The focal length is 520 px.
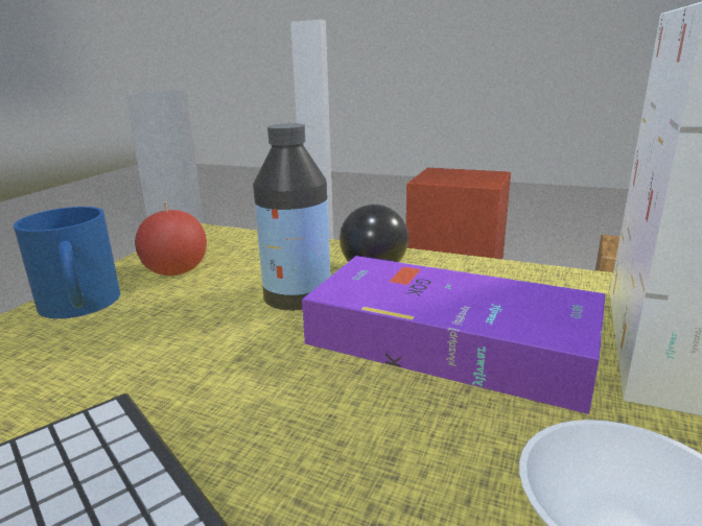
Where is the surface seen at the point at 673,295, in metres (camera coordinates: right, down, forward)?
(0.173, 0.018, 0.296)

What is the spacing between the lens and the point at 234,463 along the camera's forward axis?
27.9 centimetres

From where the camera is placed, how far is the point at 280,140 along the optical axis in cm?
40.6

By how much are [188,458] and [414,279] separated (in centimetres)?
20.8

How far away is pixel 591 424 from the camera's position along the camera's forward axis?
10.61 inches

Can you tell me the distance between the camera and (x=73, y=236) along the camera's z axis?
418 mm

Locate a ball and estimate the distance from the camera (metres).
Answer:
[374,234], 0.476 metres

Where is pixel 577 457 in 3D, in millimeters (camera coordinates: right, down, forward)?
(111, 96, 266)

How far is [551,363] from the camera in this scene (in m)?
0.314

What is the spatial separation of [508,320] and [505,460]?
9.3 centimetres

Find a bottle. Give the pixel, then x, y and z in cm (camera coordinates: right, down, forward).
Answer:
(290, 219), at (-4.8, -3.4, 41.4)

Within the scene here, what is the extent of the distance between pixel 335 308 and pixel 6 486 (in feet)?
0.701

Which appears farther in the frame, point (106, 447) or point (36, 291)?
point (36, 291)

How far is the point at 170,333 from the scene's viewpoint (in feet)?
1.348

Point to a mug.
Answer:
(86, 255)

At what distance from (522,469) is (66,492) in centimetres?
21.3

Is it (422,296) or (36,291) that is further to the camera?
(36,291)

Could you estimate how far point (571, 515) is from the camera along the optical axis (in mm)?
245

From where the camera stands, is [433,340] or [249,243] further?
[249,243]

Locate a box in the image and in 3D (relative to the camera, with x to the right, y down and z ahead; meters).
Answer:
(463, 328), at (0.070, 0.041, 0.335)

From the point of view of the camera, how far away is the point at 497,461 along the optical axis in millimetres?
281
